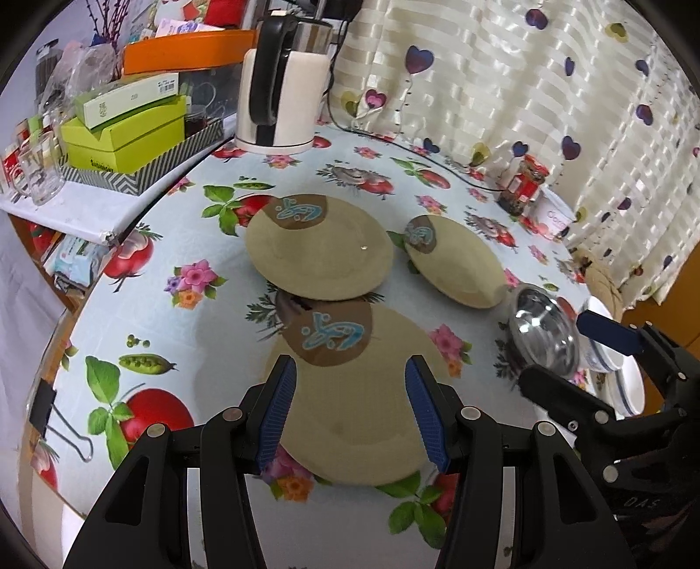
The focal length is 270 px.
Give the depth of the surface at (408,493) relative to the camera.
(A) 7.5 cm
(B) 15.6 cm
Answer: B
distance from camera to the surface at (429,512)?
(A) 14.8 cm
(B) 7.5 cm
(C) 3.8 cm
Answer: A
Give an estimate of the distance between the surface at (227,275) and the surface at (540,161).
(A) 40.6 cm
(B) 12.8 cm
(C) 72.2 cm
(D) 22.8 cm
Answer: C
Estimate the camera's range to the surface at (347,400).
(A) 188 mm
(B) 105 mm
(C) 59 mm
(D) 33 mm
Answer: A
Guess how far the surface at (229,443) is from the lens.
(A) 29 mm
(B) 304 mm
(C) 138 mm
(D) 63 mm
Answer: D
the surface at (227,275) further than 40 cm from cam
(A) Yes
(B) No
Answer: B
